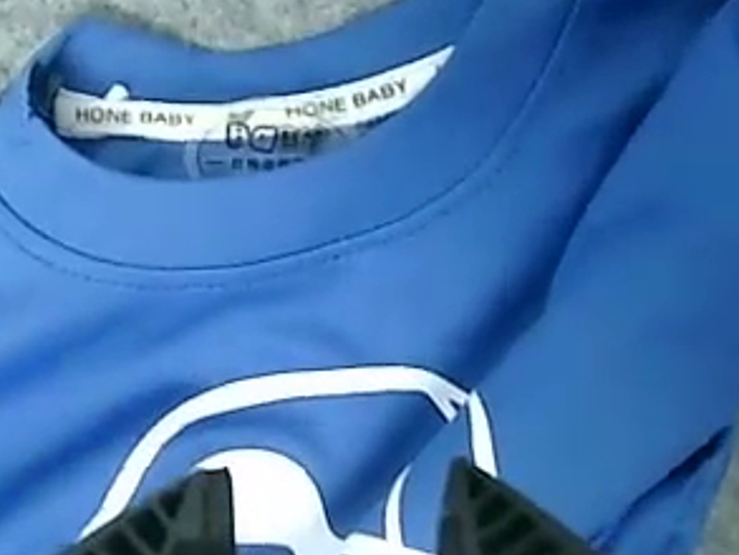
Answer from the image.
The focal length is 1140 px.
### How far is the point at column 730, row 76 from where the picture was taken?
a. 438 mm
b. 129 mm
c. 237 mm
c

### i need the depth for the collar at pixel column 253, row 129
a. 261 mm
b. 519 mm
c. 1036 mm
a

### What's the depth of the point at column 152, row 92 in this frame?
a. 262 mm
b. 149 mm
a

